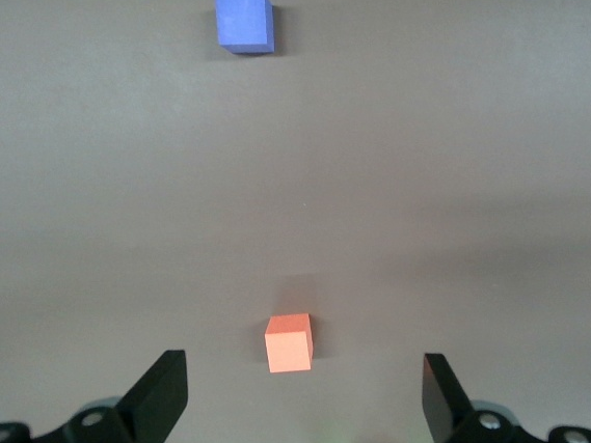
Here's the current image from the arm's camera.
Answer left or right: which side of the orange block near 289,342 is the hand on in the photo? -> right
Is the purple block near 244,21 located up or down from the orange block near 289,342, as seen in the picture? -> up
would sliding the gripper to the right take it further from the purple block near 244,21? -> yes
